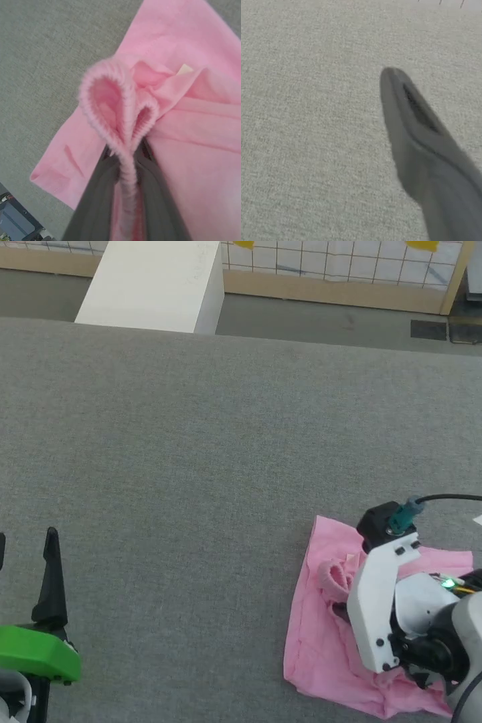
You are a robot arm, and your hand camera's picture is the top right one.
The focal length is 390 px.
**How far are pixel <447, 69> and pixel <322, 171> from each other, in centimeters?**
14.5 centimeters

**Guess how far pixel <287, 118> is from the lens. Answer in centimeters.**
24.6 centimeters

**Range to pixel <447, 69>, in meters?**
0.319 meters

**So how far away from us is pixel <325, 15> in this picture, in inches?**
13.8 inches

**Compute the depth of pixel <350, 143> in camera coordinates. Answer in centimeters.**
24.4 centimeters

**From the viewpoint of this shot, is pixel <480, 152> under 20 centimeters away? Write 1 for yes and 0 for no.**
0

